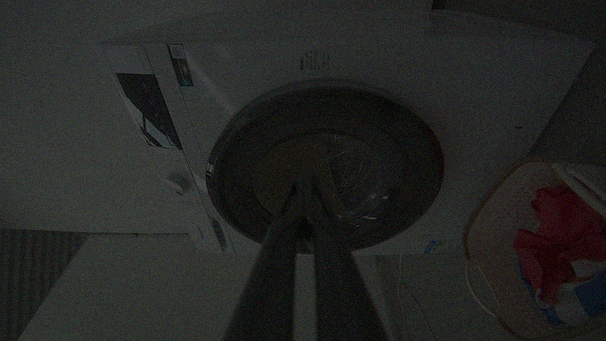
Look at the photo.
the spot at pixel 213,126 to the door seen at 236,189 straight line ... 142 mm
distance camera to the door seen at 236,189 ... 499 mm
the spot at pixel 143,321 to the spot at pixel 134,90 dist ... 1286 mm
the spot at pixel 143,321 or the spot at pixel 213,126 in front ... The spot at pixel 213,126
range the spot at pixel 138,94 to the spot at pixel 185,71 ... 108 mm
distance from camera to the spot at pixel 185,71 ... 372 mm
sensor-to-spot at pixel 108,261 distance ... 1412 mm
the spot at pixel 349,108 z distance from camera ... 362 mm
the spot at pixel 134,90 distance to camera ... 402 mm
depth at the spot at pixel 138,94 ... 405 mm
